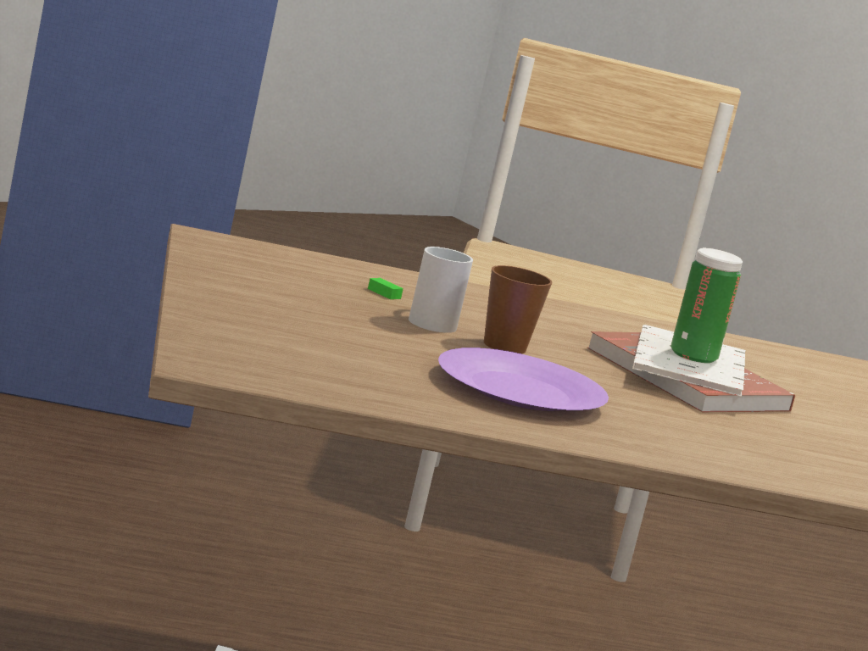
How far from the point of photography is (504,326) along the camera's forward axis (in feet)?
10.210

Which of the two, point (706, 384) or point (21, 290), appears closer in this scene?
point (706, 384)

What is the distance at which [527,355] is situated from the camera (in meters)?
3.063

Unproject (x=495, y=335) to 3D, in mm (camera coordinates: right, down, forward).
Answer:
(83, 13, 3122)

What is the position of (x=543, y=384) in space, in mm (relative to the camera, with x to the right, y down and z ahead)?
(143, 77, 3003)

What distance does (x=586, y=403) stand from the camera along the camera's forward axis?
2.935 metres

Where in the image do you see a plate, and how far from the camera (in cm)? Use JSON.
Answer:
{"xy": [523, 380], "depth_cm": 300.1}

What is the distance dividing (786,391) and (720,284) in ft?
0.578

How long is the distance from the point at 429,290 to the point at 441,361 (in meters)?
0.215

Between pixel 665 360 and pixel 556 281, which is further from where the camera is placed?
pixel 556 281

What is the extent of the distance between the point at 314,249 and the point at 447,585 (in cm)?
215.7

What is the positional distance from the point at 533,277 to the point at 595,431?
36.1 centimetres

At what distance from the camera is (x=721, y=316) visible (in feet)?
10.334

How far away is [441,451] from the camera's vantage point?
2.746 m

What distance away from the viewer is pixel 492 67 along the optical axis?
6.571 metres

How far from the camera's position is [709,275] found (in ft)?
10.273

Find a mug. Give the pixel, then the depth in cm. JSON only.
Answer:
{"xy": [440, 289], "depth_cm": 313.3}

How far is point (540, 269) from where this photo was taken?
4263mm

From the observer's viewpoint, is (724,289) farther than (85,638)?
No
